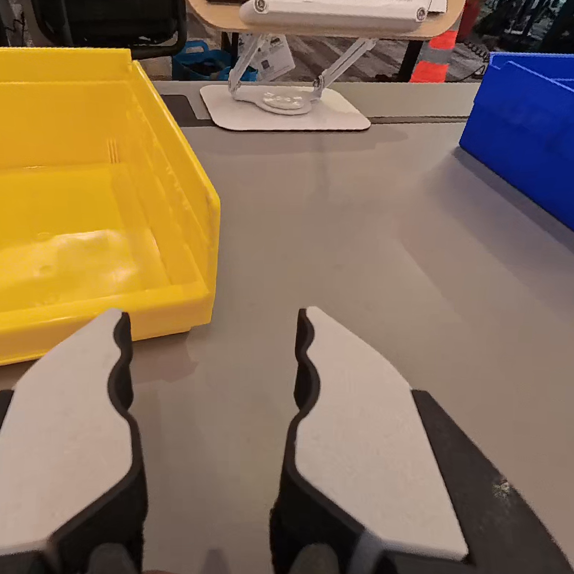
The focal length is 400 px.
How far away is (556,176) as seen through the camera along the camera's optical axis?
1.611ft

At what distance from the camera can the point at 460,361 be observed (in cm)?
30.2

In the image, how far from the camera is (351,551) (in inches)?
2.44

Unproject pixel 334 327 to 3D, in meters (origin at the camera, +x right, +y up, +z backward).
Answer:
(0.012, -0.013, -0.117)

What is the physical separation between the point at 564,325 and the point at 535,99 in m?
0.275

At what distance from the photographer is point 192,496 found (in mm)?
186

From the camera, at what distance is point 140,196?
37.7 cm

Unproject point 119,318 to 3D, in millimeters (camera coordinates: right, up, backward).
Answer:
(-49, -10, -108)

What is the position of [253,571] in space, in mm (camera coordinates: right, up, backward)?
(-16, -133, -168)

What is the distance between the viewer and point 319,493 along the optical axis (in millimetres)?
65

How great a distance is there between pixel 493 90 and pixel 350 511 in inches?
23.70

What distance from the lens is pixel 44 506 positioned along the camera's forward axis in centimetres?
5.5

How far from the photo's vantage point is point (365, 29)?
0.513 meters

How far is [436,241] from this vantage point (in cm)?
42.1
